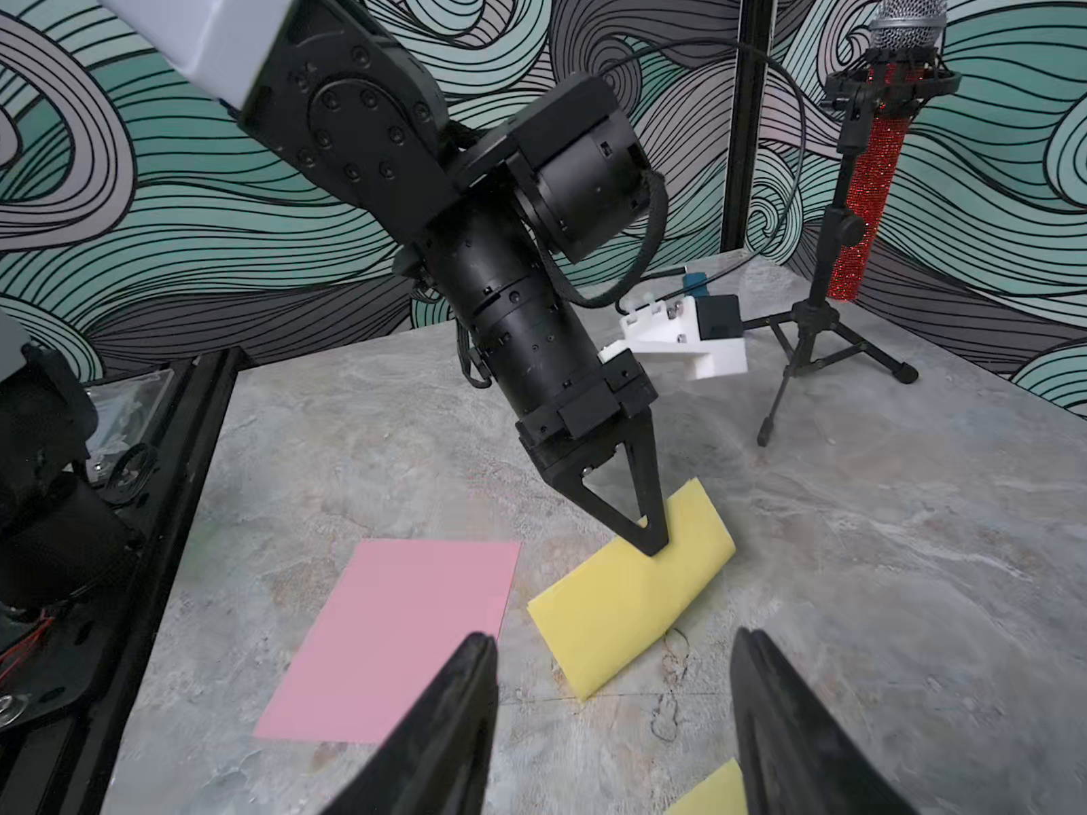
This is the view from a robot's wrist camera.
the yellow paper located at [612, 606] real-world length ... 4.7 inches.
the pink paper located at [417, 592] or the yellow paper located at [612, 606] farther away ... The pink paper.
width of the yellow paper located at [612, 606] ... 2.2 inches.
